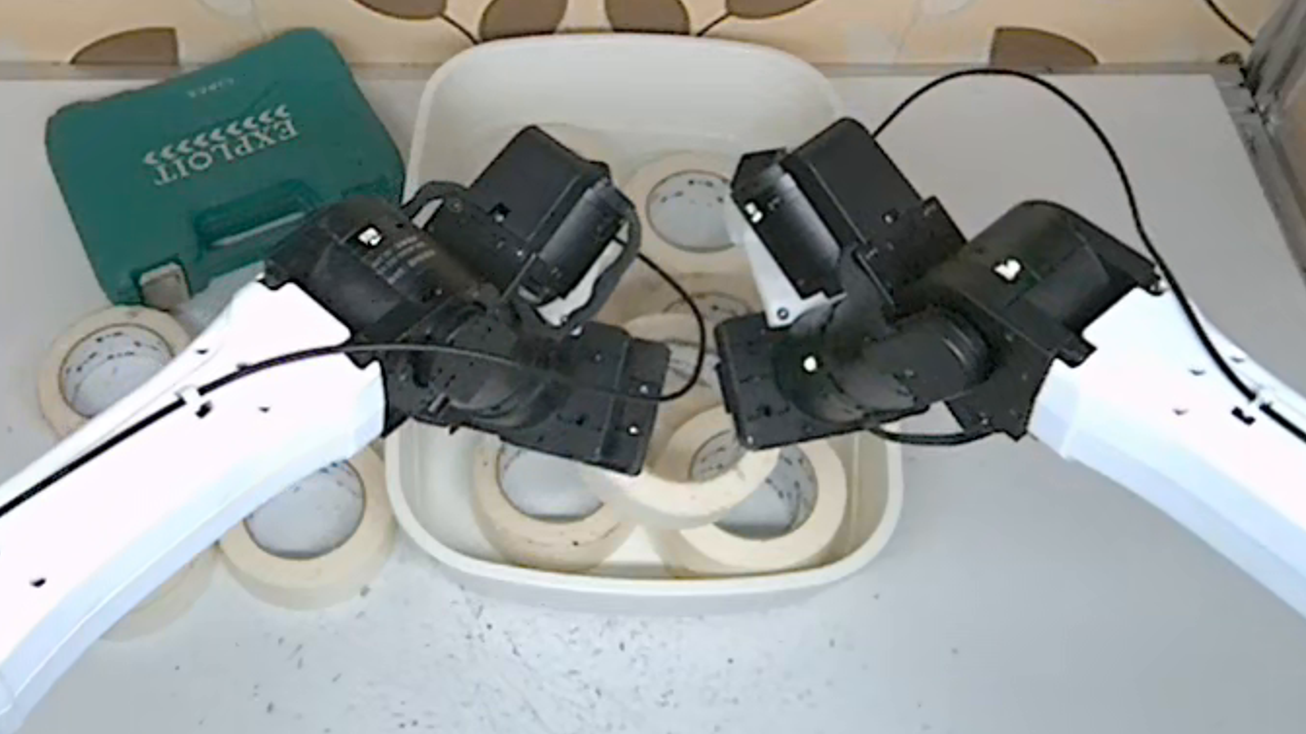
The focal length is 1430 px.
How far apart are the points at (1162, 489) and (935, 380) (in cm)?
8.7
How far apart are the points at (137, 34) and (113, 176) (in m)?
0.174
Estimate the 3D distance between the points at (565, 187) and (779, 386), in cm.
18.4
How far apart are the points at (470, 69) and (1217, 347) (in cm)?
68.6
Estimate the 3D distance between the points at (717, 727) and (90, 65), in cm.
76.6
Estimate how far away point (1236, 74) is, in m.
1.259
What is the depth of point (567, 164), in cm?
59.5
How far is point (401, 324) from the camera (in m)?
0.520
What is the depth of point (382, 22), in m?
1.229
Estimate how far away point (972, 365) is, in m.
0.541
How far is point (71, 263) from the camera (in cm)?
108.1
